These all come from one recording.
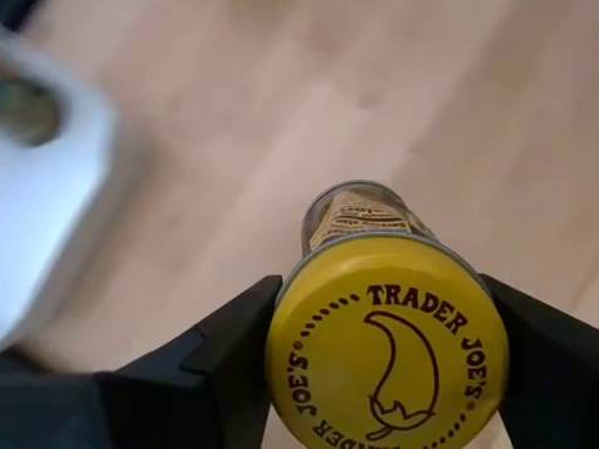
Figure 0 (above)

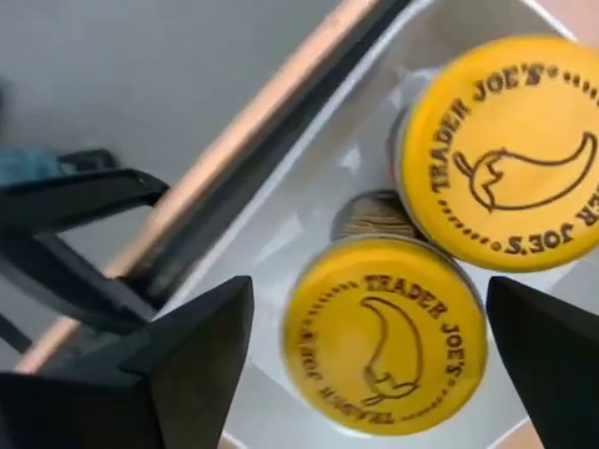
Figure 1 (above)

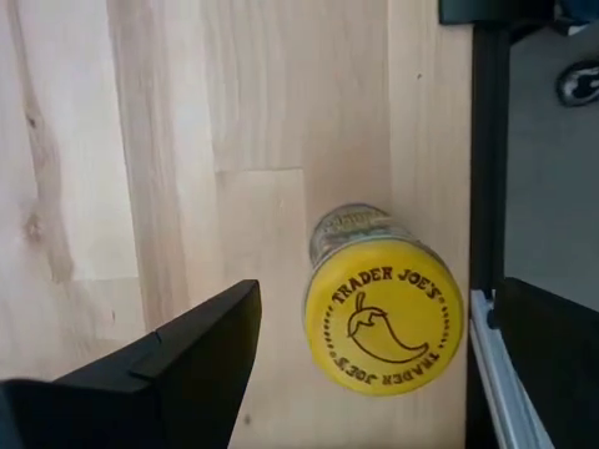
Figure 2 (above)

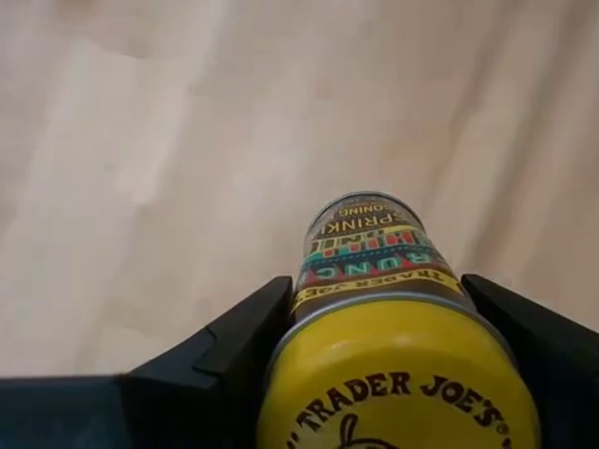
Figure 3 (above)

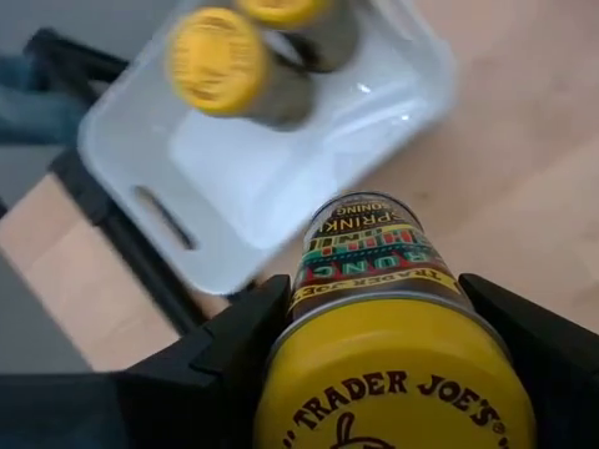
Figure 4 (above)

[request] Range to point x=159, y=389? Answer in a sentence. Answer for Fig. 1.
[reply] The camera sees point x=159, y=389 at a depth of 2.4 inches.
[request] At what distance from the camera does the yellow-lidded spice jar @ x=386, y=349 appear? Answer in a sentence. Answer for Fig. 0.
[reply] By my estimate, the yellow-lidded spice jar @ x=386, y=349 is 2.8 inches from the camera.
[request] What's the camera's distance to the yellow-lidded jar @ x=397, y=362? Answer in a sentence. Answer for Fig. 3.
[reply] The distance between the lens and the yellow-lidded jar @ x=397, y=362 is 2.4 inches.
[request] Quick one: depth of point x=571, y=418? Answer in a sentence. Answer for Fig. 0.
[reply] The scene depth at point x=571, y=418 is 2.3 inches.
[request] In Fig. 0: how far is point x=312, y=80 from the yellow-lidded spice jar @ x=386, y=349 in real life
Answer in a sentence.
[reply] The yellow-lidded spice jar @ x=386, y=349 and point x=312, y=80 are 11.4 inches apart.
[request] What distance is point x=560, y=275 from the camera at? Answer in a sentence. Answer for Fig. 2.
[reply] The range from the camera to point x=560, y=275 is 41.8 inches.
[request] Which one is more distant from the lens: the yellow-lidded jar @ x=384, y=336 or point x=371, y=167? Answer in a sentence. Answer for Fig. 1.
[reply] Depth comparison of the yellow-lidded jar @ x=384, y=336 and point x=371, y=167: the farther is point x=371, y=167.
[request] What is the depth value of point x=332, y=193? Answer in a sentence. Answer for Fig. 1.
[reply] From where the picture was taken, point x=332, y=193 is about 7.7 inches away.
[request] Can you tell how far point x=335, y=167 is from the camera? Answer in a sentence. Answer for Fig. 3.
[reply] Along the camera's viewing axis, point x=335, y=167 is 11.9 inches out.
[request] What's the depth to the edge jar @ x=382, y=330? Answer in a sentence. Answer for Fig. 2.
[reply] From where the picture was taken, the edge jar @ x=382, y=330 is about 4.5 inches away.
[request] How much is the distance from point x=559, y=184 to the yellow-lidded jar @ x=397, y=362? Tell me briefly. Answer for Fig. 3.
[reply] Straight-line distance, point x=559, y=184 to the yellow-lidded jar @ x=397, y=362: 11.9 inches.
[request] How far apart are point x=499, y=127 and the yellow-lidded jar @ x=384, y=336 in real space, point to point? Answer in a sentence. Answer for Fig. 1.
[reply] The distance from point x=499, y=127 to the yellow-lidded jar @ x=384, y=336 is 2.0 inches.
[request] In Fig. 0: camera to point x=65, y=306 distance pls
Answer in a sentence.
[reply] Along the camera's viewing axis, point x=65, y=306 is 12.9 inches out.
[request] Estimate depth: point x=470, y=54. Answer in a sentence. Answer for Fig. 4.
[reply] The camera sees point x=470, y=54 at a depth of 10.3 inches.
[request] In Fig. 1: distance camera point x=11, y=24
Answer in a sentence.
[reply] The range from the camera to point x=11, y=24 is 41.6 inches.
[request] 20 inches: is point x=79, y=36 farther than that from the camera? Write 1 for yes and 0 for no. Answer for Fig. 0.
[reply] 0
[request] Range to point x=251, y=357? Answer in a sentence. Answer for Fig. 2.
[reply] The distance between the camera and point x=251, y=357 comes out to 4.0 inches.
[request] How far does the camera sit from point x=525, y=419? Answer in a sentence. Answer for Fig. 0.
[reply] The range from the camera to point x=525, y=419 is 2.8 inches.
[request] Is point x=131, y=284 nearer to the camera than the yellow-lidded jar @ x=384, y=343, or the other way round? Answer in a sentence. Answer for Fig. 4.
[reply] The yellow-lidded jar @ x=384, y=343 and point x=131, y=284 differ in depth, and the closer of them is the yellow-lidded jar @ x=384, y=343.
